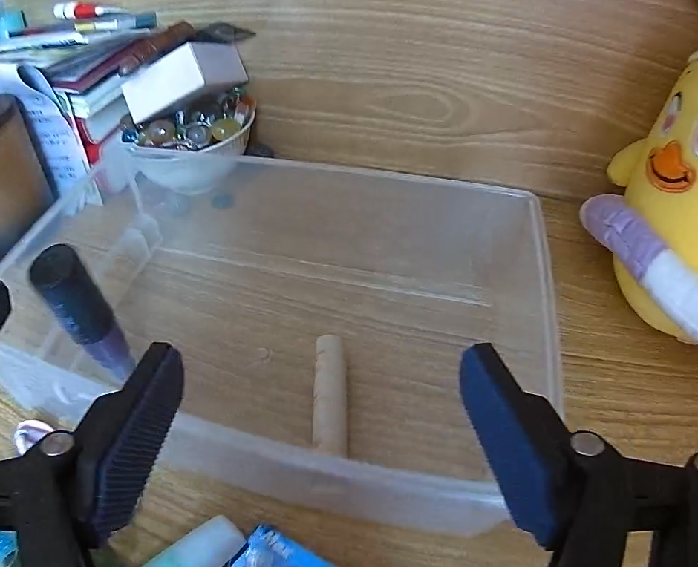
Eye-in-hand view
### Where along the depth axis is the dark purple cylinder near (79, 308), counting from the camera? Answer in a sentence.
The depth of the dark purple cylinder near (79, 308) is 172 millimeters.

### Where along the depth axis is the spot at pixel (509, 260), counting from the camera? Answer in a sentence.
The distance from the camera to the spot at pixel (509, 260) is 251 millimeters.

### How far from the camera would you say the beige stick near (332, 397) is? Answer in a sentence.
The camera is separated from the beige stick near (332, 397) by 223 millimeters.

### Camera distance of the spot at pixel (611, 392)? Answer in a sentence.
The camera depth at the spot at pixel (611, 392) is 226 millimeters.

### Compute the depth of the spot at pixel (566, 468) in camera coordinates. Answer in a sentence.
In this image, the depth of the spot at pixel (566, 468) is roughly 72 millimeters.

